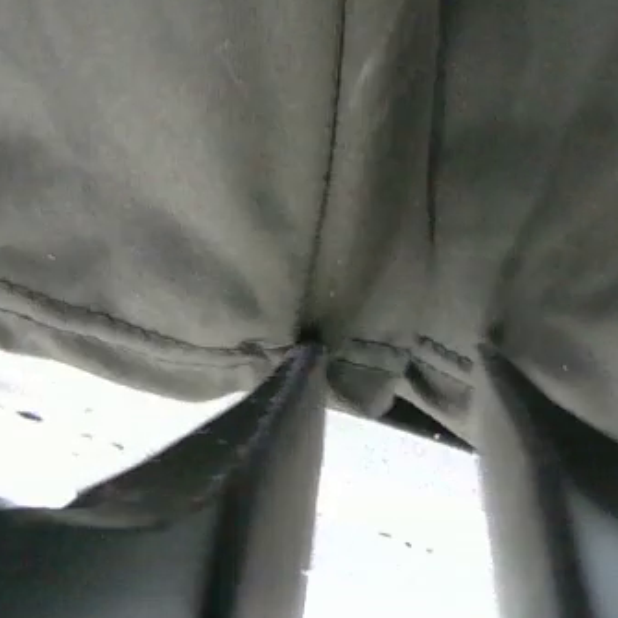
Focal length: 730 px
1. Compute the lateral displacement of the fabric at <181, 98> from the center of the fingertips.
(a) right by 1.3 in
(b) left by 1.3 in
b
